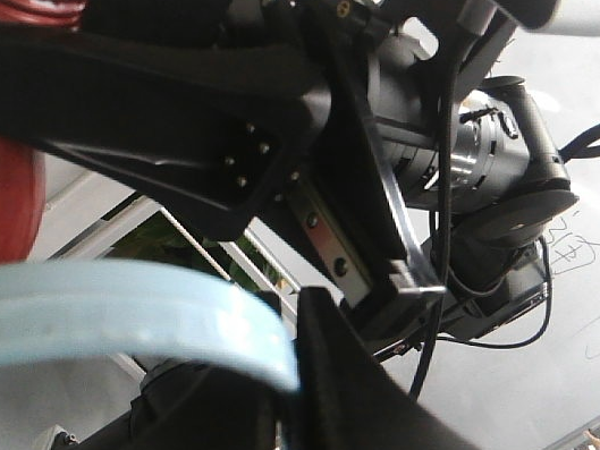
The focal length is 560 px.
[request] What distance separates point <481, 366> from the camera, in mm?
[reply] 1384 mm
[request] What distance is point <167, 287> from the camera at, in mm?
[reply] 77 mm
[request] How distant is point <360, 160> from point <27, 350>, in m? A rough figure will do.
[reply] 0.11 m
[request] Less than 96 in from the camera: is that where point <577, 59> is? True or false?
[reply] true
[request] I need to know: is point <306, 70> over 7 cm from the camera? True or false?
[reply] true
